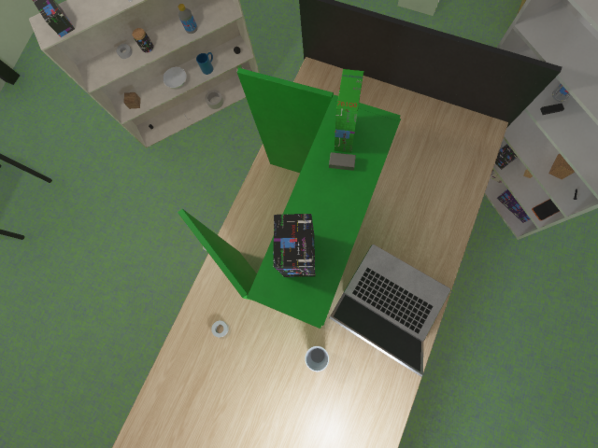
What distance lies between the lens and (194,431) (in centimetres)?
124.0

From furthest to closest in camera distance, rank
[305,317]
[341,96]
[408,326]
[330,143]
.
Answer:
[408,326] → [330,143] → [305,317] → [341,96]

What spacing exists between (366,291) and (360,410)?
0.395 m

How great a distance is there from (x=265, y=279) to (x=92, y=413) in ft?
5.791

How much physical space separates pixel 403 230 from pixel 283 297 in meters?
0.744

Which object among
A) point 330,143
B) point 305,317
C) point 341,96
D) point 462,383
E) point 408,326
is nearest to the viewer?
point 341,96

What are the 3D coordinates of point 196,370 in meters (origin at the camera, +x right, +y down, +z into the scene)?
(-0.365, 0.521, 1.289)

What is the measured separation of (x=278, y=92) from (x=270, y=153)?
1.401 ft

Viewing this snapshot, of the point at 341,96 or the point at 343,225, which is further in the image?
the point at 343,225

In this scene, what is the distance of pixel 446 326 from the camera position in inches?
74.73

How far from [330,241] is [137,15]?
1.594 metres

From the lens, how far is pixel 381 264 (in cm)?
132.3

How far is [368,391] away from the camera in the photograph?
123.2 centimetres

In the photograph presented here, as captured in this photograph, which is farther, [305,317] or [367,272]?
[367,272]

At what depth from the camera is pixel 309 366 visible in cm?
117.6

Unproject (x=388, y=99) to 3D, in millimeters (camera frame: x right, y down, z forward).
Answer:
(370, -518, 1502)

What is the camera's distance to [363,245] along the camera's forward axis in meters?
1.358

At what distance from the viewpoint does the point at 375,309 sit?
128.6 cm

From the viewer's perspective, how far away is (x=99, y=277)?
6.883 ft

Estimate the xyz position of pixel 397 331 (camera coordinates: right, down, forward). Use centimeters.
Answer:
(33.4, 36.6, 122.7)

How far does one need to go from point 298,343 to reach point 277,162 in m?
0.685

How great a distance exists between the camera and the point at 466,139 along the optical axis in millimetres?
1433
